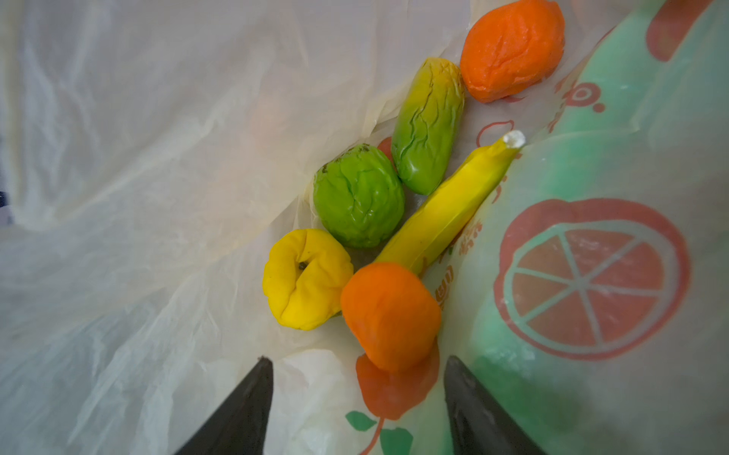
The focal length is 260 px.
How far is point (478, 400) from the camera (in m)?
0.071
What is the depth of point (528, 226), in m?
0.103
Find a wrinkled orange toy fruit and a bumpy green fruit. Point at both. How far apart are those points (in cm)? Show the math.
Wrinkled orange toy fruit: at (515, 40), depth ≈ 17.6 cm
Bumpy green fruit: at (358, 187), depth ≈ 17.5 cm
Difference in the image plane ≈ 14.5 cm
Depth difference = 17.6 - 17.5 = 0.1 cm
Total distance = sqrt(difference in the image plane^2 + depth difference^2) = sqrt(14.5^2 + 0.1^2) = 14.5 cm
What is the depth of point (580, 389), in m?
0.072
